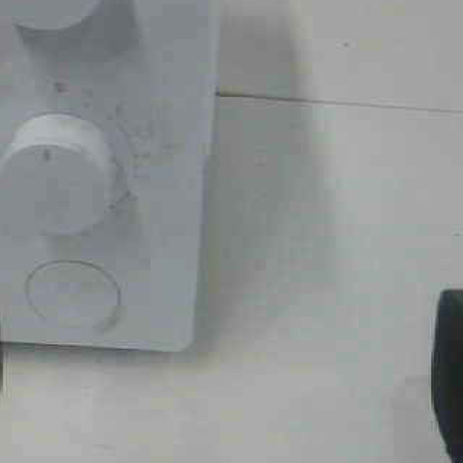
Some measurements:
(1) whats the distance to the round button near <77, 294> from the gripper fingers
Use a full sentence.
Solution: Measured from the fingertips, the round button near <77, 294> is 17.1 centimetres away.
